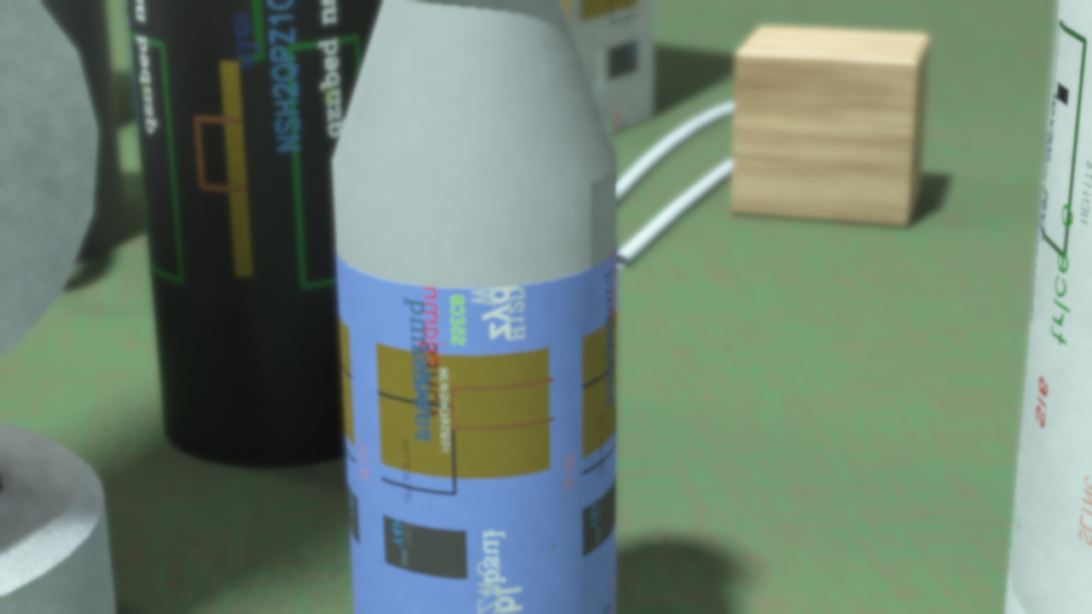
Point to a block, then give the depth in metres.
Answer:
(829,125), 0.588 metres

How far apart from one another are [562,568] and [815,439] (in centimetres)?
14.9

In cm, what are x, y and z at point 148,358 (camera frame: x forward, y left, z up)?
(49.1, 10.8, -1.4)

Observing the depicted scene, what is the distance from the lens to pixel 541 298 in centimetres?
28.4

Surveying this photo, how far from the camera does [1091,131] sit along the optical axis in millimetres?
248

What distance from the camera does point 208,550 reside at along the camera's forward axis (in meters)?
0.387

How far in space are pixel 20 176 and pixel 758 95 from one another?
0.331 meters

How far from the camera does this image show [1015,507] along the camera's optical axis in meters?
0.287

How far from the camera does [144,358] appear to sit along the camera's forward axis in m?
0.491

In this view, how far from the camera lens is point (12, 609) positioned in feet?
1.011

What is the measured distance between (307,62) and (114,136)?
0.201 m

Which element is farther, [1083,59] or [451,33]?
[451,33]

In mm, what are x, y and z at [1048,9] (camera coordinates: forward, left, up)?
(940, -261, 154)

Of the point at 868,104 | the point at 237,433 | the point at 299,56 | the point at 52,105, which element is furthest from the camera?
the point at 868,104

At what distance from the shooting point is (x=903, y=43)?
0.597m

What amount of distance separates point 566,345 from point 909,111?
1.044ft

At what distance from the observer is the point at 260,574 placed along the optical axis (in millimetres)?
377

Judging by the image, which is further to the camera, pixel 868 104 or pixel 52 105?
pixel 868 104
